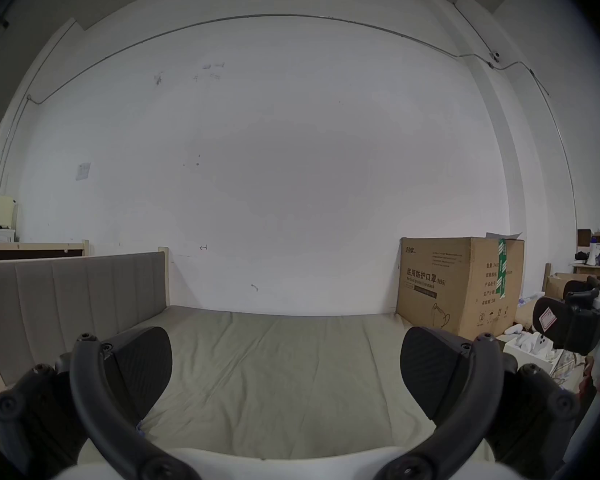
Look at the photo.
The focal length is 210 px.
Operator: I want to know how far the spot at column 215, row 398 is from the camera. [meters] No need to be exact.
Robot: around 0.43 meters
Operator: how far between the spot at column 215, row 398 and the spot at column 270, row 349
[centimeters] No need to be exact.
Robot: around 35 centimeters
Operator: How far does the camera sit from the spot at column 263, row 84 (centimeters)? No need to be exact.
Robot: around 121 centimeters
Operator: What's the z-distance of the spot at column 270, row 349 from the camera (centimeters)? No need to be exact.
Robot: around 76 centimeters
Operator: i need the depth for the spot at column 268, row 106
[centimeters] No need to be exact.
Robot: around 121 centimeters
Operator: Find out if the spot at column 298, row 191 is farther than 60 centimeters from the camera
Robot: yes
